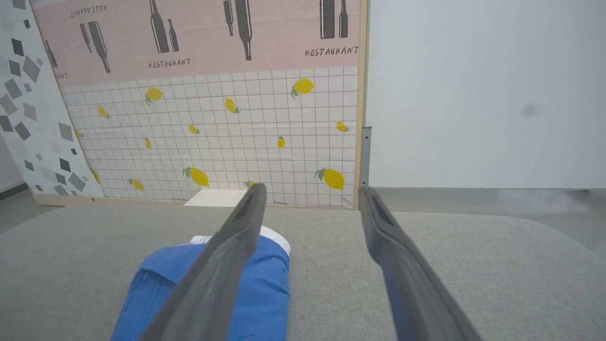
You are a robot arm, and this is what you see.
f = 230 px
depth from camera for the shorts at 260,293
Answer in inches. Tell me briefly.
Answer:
The distance between the lens and the shorts at 260,293 is 9 inches.
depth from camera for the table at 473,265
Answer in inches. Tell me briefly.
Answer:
The distance between the lens and the table at 473,265 is 11 inches.
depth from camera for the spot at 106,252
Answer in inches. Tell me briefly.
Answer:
The distance between the lens and the spot at 106,252 is 14 inches.
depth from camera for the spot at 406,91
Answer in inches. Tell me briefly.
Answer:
The distance between the lens and the spot at 406,91 is 36 inches.
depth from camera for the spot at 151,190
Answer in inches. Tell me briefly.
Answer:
The distance between the lens and the spot at 151,190 is 43 inches.
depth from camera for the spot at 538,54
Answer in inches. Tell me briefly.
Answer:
The distance between the lens and the spot at 538,54 is 31 inches.
